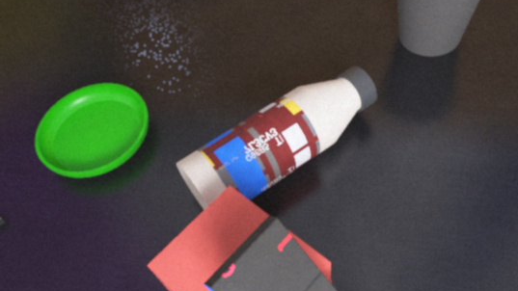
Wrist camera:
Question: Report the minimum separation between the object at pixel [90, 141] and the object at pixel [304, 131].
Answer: 4.7 centimetres

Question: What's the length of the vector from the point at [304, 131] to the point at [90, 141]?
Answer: 17.1 centimetres

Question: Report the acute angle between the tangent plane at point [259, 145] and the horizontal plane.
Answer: 24°

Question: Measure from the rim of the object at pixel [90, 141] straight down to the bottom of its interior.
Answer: 1.1 centimetres

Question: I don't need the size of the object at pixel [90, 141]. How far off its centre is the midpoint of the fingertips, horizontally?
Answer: 24.9 centimetres

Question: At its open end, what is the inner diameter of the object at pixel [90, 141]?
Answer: 8.1 centimetres

